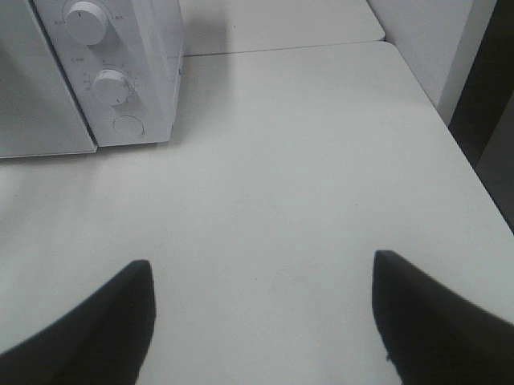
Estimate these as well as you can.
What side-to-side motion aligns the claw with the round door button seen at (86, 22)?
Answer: left by 154 mm
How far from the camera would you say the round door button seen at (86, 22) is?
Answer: 381 mm
